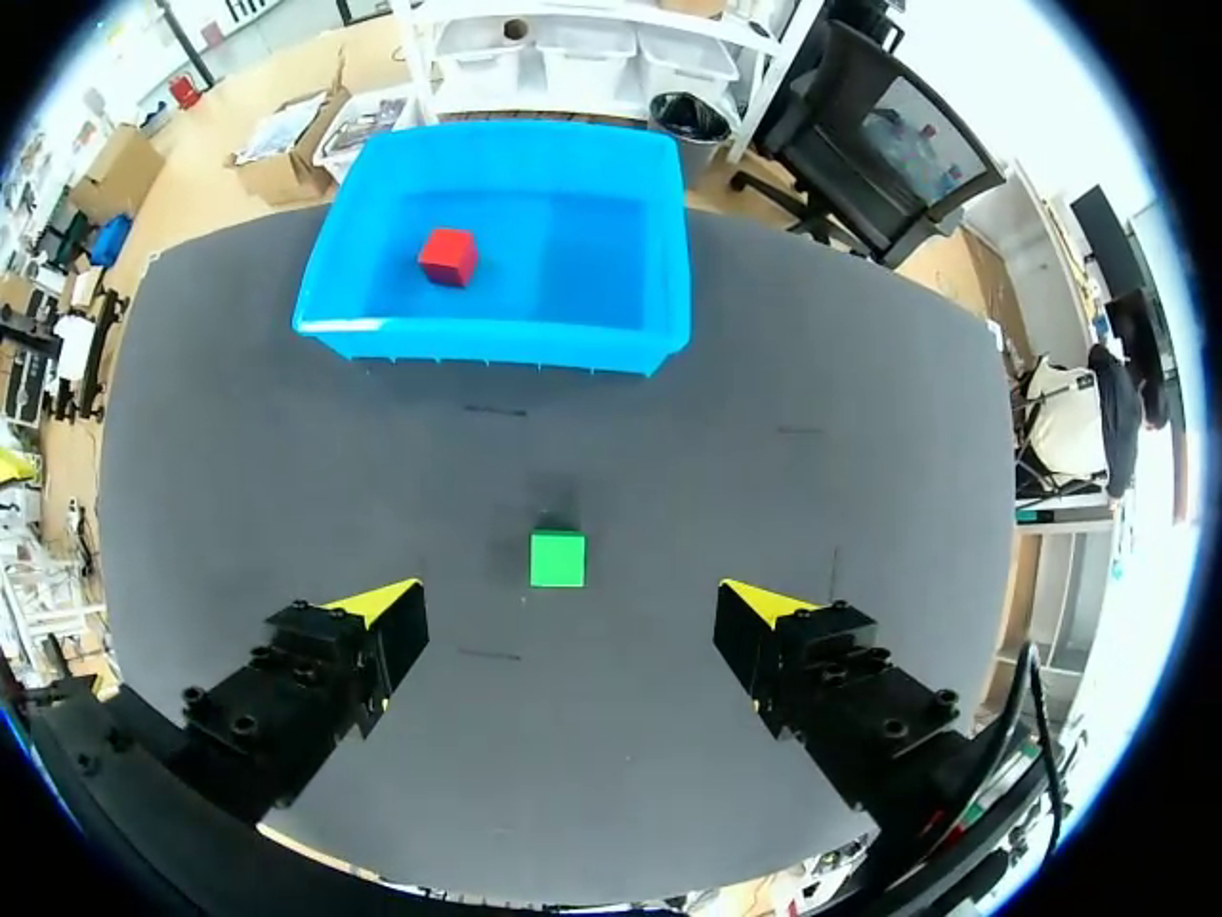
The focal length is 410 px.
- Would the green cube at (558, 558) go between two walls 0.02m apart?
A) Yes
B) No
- B
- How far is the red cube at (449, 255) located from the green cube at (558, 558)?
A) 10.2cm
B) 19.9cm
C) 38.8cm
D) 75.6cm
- B
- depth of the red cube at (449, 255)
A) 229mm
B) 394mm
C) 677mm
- A
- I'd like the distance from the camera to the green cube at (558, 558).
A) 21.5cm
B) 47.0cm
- A
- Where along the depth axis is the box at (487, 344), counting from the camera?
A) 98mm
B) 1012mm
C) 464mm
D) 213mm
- D
